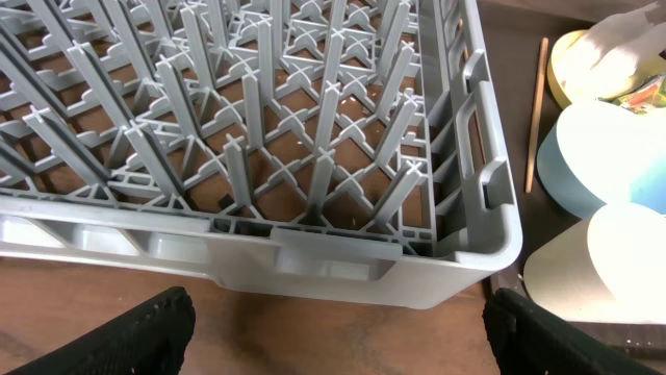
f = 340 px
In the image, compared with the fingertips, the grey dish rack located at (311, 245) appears higher.
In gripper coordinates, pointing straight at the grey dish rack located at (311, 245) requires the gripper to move down.
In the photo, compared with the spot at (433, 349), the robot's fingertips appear higher.
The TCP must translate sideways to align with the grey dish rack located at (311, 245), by 1.1cm left.
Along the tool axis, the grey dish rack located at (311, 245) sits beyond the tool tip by 6.5cm.
